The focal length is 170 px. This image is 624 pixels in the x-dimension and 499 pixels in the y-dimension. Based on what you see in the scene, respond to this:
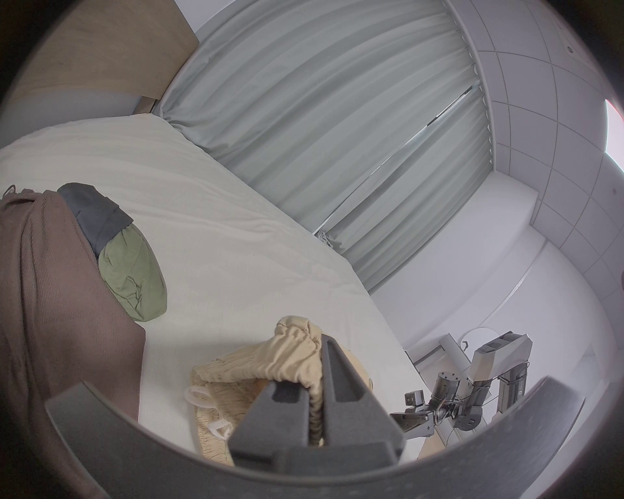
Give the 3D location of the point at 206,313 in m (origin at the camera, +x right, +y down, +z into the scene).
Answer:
(-0.183, 0.111, 0.252)

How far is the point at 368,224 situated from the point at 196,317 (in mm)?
1508

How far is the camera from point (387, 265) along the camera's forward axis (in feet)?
6.434

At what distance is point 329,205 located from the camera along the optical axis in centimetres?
131.8

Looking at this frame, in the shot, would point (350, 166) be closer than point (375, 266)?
Yes

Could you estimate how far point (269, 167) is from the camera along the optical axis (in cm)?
102.2

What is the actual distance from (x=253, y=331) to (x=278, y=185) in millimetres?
1020

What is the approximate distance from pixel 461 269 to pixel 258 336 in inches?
92.93

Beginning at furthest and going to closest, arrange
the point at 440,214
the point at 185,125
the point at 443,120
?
the point at 440,214 → the point at 443,120 → the point at 185,125

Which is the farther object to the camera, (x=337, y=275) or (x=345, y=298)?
(x=337, y=275)

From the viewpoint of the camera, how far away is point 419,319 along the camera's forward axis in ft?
5.838

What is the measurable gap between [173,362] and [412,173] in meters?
1.744

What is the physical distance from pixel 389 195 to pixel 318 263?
935mm

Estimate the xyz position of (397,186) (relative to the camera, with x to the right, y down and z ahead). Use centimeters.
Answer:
(74.4, -54.8, 131.7)

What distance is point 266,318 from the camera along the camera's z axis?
1.176 ft

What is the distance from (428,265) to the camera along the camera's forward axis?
1.883 metres

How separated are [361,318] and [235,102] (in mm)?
1372

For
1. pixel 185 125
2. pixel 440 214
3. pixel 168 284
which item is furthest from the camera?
pixel 440 214

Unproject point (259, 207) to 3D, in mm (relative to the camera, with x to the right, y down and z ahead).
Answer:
(-280, -225, 867)

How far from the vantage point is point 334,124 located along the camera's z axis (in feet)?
3.063

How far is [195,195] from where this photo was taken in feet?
1.493

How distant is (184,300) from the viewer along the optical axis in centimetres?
23.3
